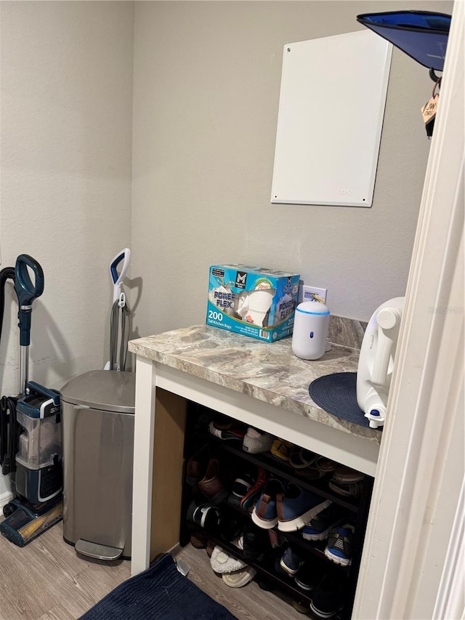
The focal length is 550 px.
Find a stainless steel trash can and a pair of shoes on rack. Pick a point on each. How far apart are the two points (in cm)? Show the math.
Stainless steel trash can: pixel (98, 463), depth ≈ 202.4 cm
Pair of shoes on rack: pixel (286, 506), depth ≈ 178.9 cm
Offset across the image ≈ 66.9 cm
Depth offset = 202.4 − 178.9 = 23.5 cm
Distance = √(offset across the image² + depth offset²) = √(66.9² + 23.5²) = 70.9 cm
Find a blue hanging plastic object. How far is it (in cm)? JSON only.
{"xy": [413, 33], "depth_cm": 121.7}
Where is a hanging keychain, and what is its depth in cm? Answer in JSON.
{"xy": [431, 110], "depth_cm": 126.0}
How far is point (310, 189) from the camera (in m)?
1.96
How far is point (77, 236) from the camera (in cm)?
235.2
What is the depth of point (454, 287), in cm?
95.3
